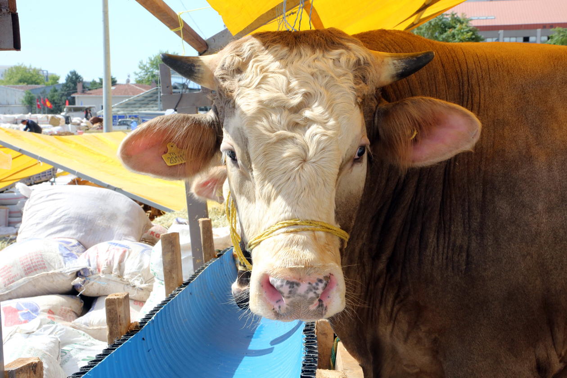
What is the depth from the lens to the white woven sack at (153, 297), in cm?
385.4
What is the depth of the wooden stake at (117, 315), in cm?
252.5
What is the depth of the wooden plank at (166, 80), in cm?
377.0
